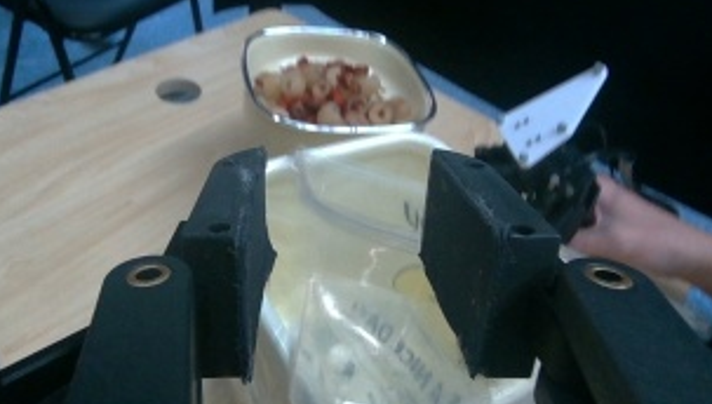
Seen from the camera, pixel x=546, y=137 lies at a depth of 38cm.
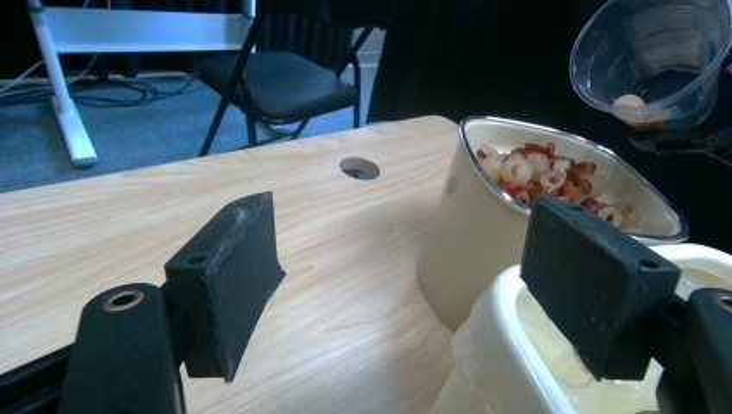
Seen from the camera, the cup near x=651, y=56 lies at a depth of 22cm.
